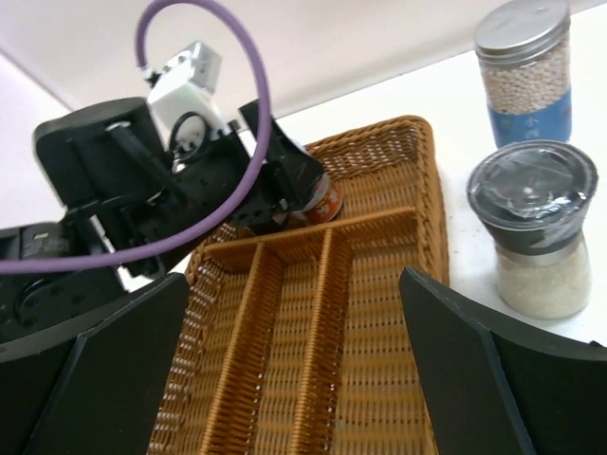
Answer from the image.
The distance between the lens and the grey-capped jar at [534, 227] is 19.3 centimeters.
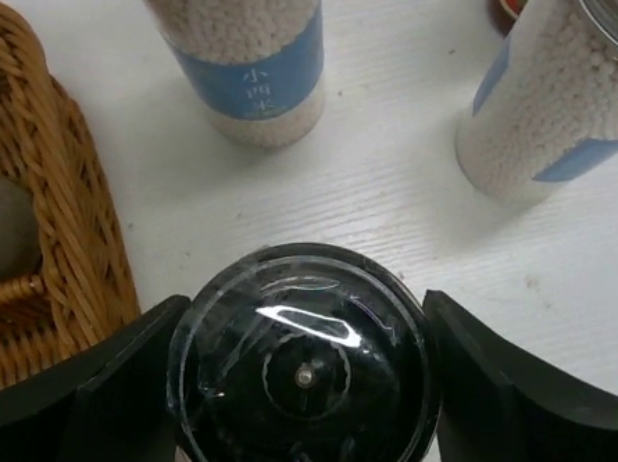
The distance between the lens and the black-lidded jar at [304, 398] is 11.2 centimeters.
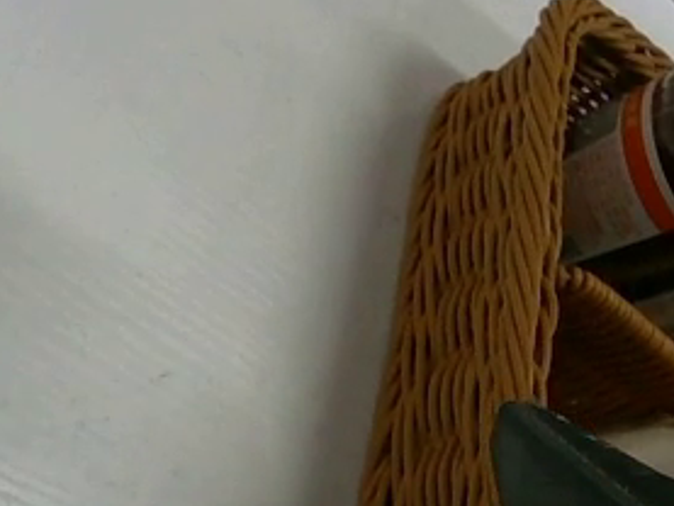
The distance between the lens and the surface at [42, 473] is 21.5 centimeters.
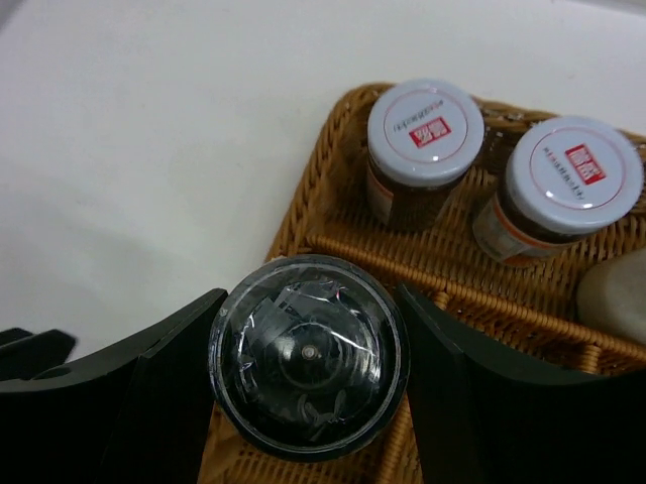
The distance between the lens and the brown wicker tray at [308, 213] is 25.2 centimeters.
